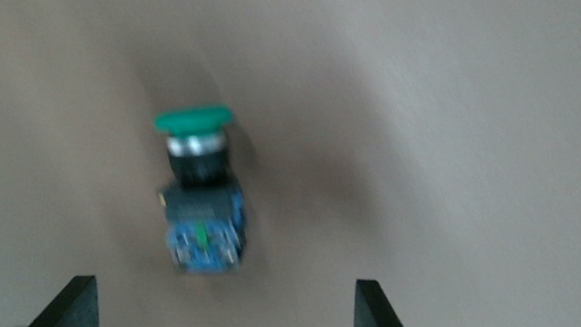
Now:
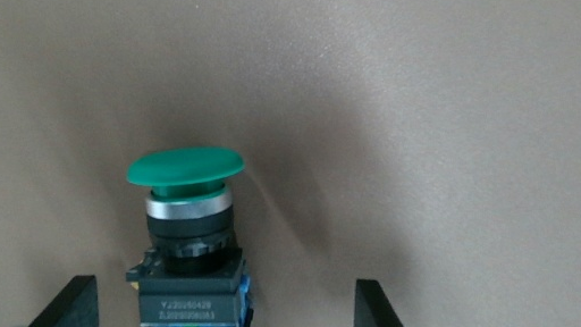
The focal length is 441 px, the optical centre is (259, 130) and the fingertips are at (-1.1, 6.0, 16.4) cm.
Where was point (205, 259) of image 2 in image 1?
[209, 182]
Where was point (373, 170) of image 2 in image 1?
[357, 119]
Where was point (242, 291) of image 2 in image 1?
[236, 204]
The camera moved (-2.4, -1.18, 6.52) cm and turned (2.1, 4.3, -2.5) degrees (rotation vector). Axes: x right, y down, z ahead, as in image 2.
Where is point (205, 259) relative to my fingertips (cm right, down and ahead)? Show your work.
Same point in image 1: (209, 182)
Lens distortion: small
Corrected for the turn = (209, 182) rotated by (-2.1, -4.3, 2.5) degrees = (172, 196)
Shift in y = 196 - 259 = -63 px
Pixels from centre = 196 - 130 = 66 px
Depth = (focal length * move down - pixels from centre * move ahead) / shift = (441 * (-1.18) - 66 * 6.52) / (-63) = (-520.38 - 430.32) / (-63) = -950.7 / (-63) = 15.1 cm
Right of the camera = (x - centre x) * depth / focal length = (205 - 259) * 15.1 / 441 = -1.8 cm
Down from the camera = (y - centre y) * depth / focal length = (259 - 130) * 15.1 / 441 = 4.4 cm
Offset = (right, down, depth) - fingertips = (-1.8, 4.4, 15.1) - (-1.1, 6.0, 16.4) = (-0.7, -1.6, -1.3) cm
If I closed now, would that point be between the fingertips? maybe
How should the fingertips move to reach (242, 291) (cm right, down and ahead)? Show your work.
Same point in image 1: (236, 204)
Lens distortion: small
Corrected for the turn = (236, 204) rotated by (-2.1, -4.3, 2.5) degrees = (199, 219)
Shift in y = 219 - 291 = -72 px
Pixels from centre = 219 - 130 = 89 px
Depth = (focal length * move down - pixels from centre * move ahead) / shift = (441 * (-1.18) - 89 * 6.52) / (-72) = (-520.38 - 580.28) / (-72) = -1100.66 / (-72) = 15.3 cm
Right of the camera = (x - centre x) * depth / focal length = (242 - 259) * 15.3 / 441 = -0.6 cm
Down from the camera = (y - centre y) * depth / focal length = (291 - 130) * 15.3 / 441 = 5.6 cm
Offset = (right, down, depth) - fingertips = (-0.6, 5.6, 15.3) - (-1.1, 6.0, 16.4) = (0.5, -0.4, -1.1) cm
If I closed now, would that point be between the fingertips? yes
